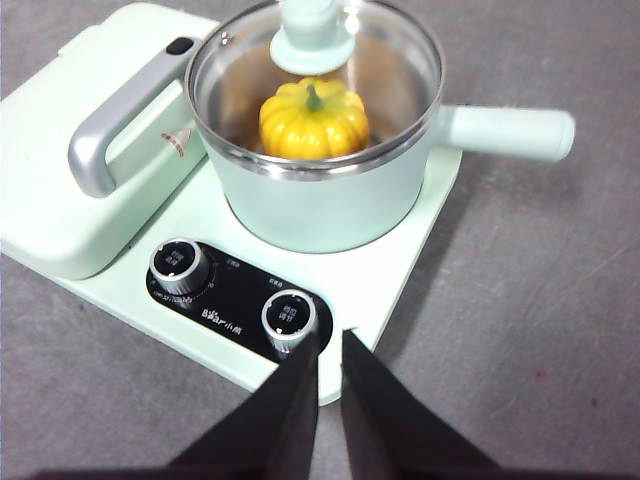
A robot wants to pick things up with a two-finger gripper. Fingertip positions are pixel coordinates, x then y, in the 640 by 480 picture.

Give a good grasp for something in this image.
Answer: [[161, 236], [211, 310]]

